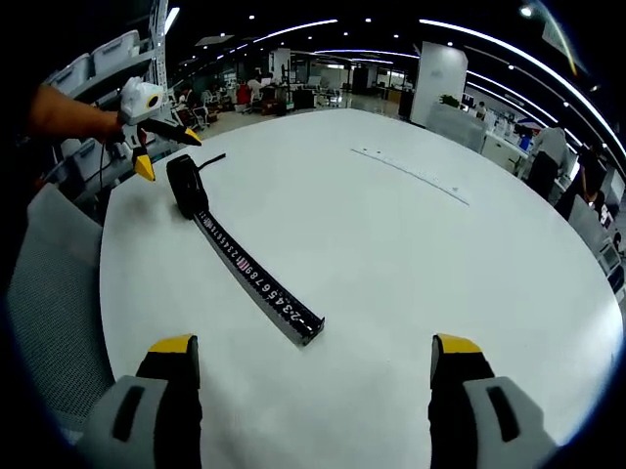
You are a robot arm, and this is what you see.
Q1. what depth is the spot at pixel x=383, y=226 at
A1. I'd estimate 266 mm.

Q2. what depth is the spot at pixel x=192, y=344 at
A2. I'd estimate 84 mm.

Q3. what depth is the spot at pixel x=311, y=68 at
A3. I'd estimate 4115 mm.

Q4. what depth is the spot at pixel x=410, y=244 at
A4. I'd estimate 243 mm.

Q5. what depth is the spot at pixel x=354, y=376 at
A5. I'd estimate 138 mm.

Q6. what depth is the spot at pixel x=164, y=293 at
A6. I'd estimate 181 mm.

